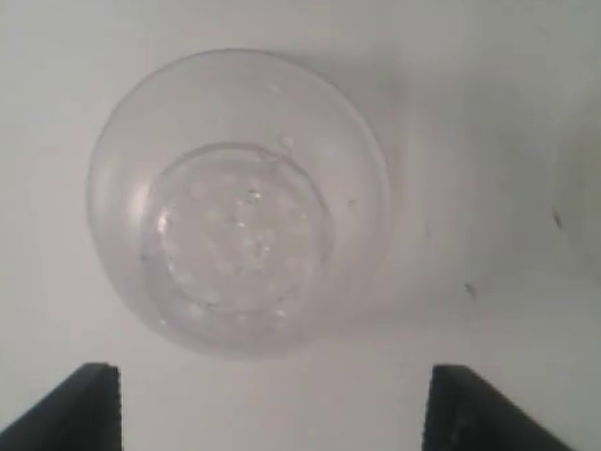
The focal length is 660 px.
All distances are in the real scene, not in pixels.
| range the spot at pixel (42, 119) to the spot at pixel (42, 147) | 0.9 centimetres |
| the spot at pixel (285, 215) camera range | 21.3 centimetres |
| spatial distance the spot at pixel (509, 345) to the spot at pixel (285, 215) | 8.6 centimetres |
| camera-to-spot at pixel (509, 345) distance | 22.5 centimetres |
